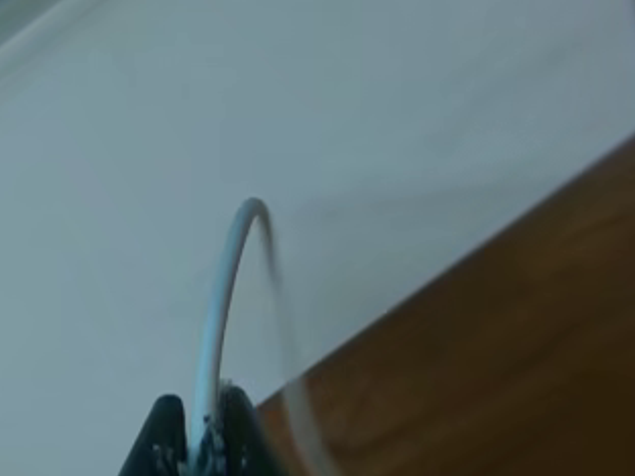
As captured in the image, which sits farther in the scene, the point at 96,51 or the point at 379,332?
the point at 379,332

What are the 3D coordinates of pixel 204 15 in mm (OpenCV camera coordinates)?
(-67, -132, 383)

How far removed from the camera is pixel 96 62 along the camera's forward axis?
0.37 metres

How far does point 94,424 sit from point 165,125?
248mm

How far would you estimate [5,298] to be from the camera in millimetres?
410

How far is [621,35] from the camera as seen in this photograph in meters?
0.53

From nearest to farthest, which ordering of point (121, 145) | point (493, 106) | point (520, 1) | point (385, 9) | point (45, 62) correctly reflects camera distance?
1. point (45, 62)
2. point (121, 145)
3. point (385, 9)
4. point (520, 1)
5. point (493, 106)

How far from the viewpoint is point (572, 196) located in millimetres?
600

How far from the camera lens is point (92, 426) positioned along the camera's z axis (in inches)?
19.50

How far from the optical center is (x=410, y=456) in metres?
0.50

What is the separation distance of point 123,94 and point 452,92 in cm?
23.6

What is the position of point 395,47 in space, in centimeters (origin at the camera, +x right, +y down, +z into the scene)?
(5.0, -12.6, 45.2)

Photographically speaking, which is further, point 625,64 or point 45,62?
point 625,64

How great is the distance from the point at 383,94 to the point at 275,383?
25.1 centimetres

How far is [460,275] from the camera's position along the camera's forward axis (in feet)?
1.94

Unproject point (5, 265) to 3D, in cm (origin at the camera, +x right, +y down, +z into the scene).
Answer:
(-20.1, 1.8, 40.0)

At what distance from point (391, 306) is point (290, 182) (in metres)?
0.16

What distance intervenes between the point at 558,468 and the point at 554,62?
28.2cm

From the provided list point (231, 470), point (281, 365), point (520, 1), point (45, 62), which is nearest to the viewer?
point (231, 470)

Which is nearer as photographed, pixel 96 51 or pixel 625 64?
pixel 96 51

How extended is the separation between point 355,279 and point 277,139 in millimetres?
146

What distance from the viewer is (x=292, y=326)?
535 millimetres

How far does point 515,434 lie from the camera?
1.596ft
